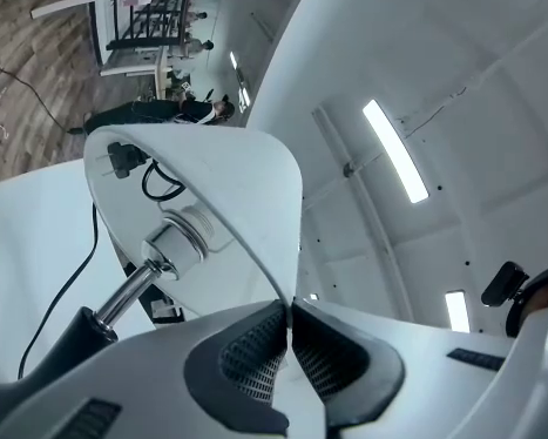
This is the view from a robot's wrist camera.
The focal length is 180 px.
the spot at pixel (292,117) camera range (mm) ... 3123
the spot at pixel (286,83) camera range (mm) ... 2350
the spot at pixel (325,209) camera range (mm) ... 3467
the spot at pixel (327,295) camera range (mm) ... 3736
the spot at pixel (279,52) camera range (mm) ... 1805
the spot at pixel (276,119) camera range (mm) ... 3041
